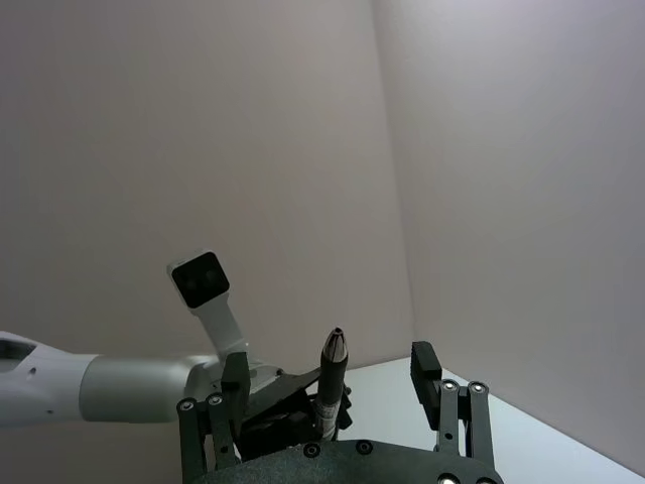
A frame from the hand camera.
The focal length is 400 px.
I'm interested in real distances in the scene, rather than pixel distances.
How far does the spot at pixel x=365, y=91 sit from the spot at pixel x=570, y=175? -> 57.2 centimeters
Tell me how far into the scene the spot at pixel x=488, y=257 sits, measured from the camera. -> 70.3 centimeters
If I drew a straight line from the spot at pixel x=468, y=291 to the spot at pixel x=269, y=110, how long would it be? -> 58.5 centimeters
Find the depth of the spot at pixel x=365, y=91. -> 96.1 centimeters
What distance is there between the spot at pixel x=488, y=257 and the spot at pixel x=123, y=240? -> 73.9 centimeters
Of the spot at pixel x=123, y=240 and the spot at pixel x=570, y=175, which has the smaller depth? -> the spot at pixel x=570, y=175
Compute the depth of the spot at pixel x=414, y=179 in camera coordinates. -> 91.1 centimeters
